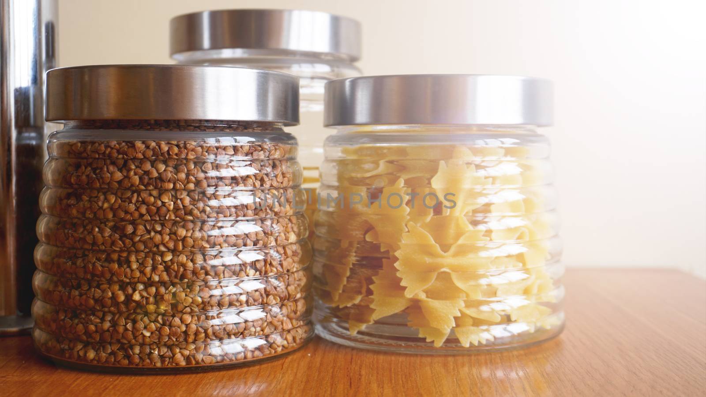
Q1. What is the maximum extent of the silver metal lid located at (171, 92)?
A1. 10 cm

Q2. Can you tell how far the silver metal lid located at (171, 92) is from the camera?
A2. 42 cm

